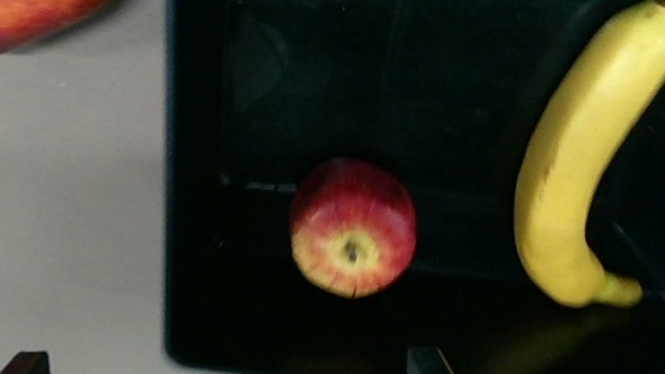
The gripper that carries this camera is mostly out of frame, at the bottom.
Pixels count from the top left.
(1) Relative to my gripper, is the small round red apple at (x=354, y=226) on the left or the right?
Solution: Right.
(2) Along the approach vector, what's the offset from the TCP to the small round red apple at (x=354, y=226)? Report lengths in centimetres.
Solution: About 14.9 cm.
